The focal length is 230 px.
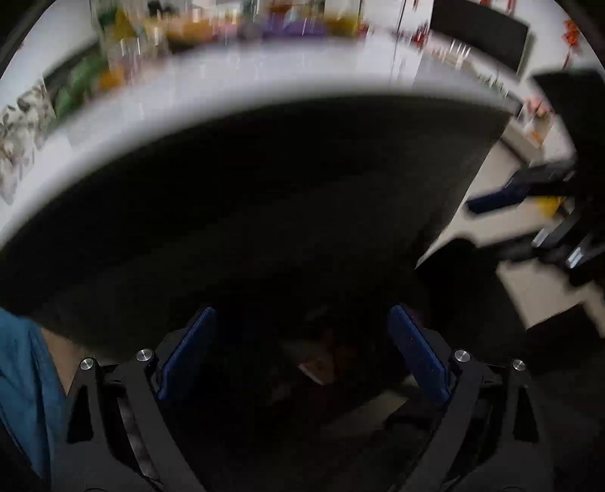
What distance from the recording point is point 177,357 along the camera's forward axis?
7.3cm

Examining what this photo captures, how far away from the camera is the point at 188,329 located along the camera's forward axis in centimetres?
9.3

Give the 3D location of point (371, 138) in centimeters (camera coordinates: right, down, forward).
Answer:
(4.2, -6.7, 13.0)

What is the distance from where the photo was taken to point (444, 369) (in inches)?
2.46

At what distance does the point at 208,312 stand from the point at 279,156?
3.60 inches

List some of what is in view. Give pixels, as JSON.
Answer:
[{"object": "pale wrapper", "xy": [315, 369]}]

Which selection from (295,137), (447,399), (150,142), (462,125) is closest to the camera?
(447,399)

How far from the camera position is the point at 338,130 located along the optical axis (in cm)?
11.5

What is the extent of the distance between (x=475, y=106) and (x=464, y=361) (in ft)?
0.738

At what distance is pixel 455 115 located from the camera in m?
0.148

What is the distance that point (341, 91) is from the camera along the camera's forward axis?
0.101 meters

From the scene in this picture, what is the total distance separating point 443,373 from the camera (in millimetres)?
61

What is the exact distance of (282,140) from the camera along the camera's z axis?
105mm

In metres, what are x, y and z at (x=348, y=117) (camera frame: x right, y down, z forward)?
(0.024, -0.069, 0.111)

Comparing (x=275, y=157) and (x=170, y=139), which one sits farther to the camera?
(x=275, y=157)

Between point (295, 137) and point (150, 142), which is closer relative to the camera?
point (150, 142)

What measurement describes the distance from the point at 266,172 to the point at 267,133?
22 millimetres
